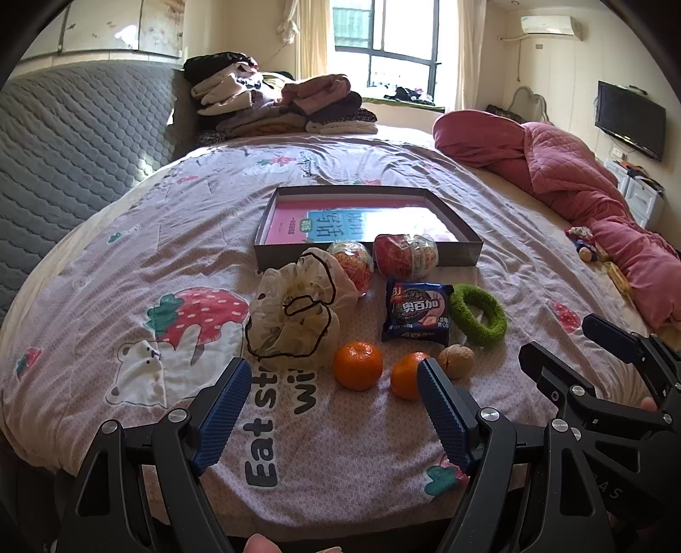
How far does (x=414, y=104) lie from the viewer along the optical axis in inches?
93.76

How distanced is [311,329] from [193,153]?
1.027 metres

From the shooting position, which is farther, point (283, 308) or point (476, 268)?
point (476, 268)

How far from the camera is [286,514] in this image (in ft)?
0.418

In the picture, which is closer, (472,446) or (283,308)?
(472,446)

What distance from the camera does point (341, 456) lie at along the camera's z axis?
0.161 meters

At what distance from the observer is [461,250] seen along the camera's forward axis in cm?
31.9

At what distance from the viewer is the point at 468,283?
0.974 ft

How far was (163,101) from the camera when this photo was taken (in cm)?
77.2

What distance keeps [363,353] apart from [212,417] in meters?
0.142

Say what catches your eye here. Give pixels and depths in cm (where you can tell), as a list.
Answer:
- beige scrunchie (296, 313): 21.4 cm
- green hair ring (479, 315)
- rolled pink quilt (575, 179)
- shallow grey box (462, 254): 32.3 cm
- walnut (456, 360): 19.5 cm
- grey padded headboard (72, 136)

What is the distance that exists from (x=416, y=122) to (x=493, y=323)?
316.7 centimetres

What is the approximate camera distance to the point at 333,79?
3.378 ft

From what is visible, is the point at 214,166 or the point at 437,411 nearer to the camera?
the point at 437,411

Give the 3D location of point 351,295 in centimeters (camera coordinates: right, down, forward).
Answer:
(1.3, 0.4, 23.0)

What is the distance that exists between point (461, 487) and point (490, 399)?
0.262 feet

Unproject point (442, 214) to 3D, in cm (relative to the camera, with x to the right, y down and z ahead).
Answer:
(19.0, -14.0, 43.2)

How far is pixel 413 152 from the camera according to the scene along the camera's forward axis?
834 mm
